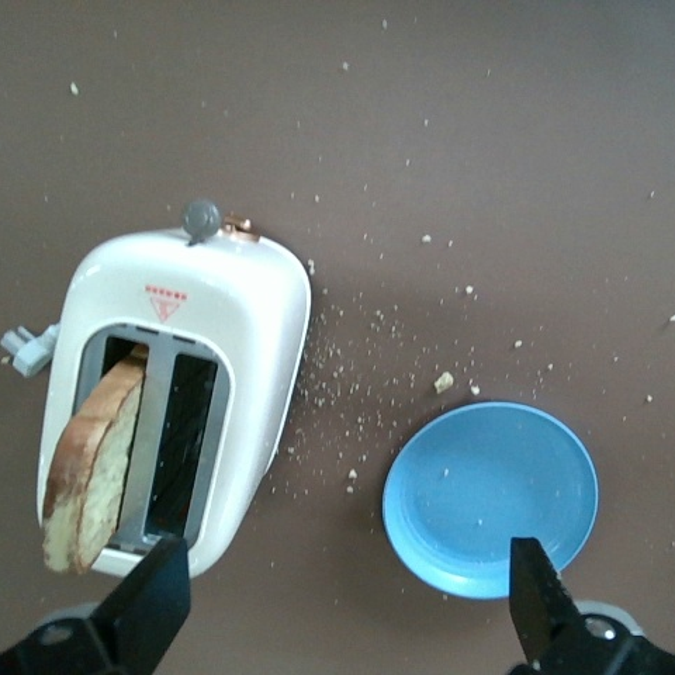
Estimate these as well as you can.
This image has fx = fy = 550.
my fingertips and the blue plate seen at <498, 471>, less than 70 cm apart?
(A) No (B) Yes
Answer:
(B)
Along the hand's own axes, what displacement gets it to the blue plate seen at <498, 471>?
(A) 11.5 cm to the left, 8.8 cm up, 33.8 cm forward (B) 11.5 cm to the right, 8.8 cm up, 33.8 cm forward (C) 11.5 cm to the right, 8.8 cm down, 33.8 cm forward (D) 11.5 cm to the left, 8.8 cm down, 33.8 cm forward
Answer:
(C)
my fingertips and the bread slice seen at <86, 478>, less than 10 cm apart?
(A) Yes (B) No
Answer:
(B)
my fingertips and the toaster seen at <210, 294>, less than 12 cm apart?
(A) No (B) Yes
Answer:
(A)
